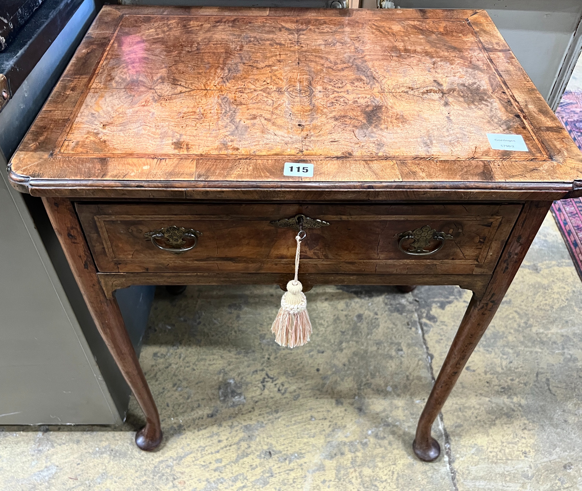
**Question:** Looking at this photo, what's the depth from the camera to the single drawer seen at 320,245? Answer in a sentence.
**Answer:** Looking through the camera, the single drawer seen at 320,245 is about 99.2 cm away.

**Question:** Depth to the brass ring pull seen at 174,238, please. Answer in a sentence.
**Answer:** The brass ring pull seen at 174,238 lies at roughly 97.3 cm from the camera.

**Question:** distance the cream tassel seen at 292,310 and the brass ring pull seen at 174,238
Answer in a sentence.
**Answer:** In the real scene, the cream tassel seen at 292,310 and the brass ring pull seen at 174,238 are separated by 19.5 cm, point to point.

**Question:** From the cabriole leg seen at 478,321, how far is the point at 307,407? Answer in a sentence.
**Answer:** The real-world distance between the cabriole leg seen at 478,321 and the point at 307,407 is approximately 44.5 cm.

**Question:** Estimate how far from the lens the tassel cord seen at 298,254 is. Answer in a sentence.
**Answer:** Seen from the camera, the tassel cord seen at 298,254 lies at a depth of 97.9 cm.

